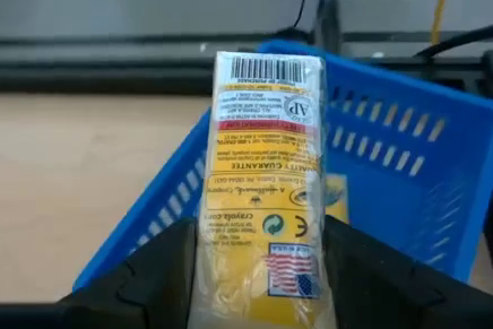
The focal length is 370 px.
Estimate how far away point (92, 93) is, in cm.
27.9
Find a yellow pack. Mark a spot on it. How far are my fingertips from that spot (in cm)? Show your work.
Where the fingertips would meet: pixel (254, 228), depth ~ 10.9 cm
Yellow pack: pixel (262, 205), depth ~ 9.3 cm
Forward = object depth - fingertip depth = 9.3 - 10.9 = -1.6 cm
Right of the fingertips ~ 0.1 cm
Down from the fingertips ~ -0.9 cm
Straight-line distance = sqrt(forward**2 + right**2 + down**2) = sqrt((-1.6)**2 + 0.1**2 + (-0.9)**2) = 1.8 cm
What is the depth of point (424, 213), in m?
0.178
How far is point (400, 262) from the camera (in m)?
0.073
